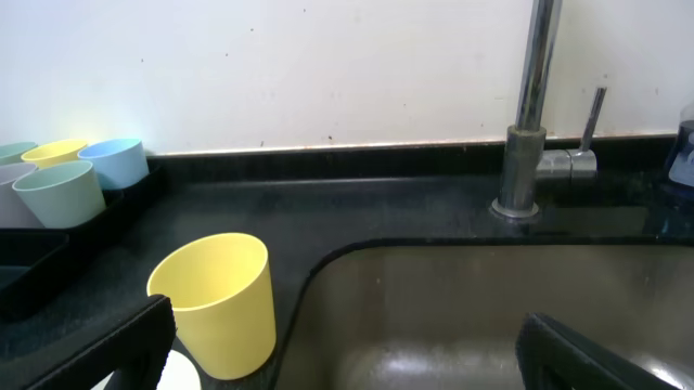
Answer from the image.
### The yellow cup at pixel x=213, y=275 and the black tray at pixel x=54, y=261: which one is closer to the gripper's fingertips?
The yellow cup

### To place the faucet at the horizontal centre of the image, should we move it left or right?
Left

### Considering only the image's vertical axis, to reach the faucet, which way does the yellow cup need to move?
Up

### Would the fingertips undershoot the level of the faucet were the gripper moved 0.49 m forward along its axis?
No

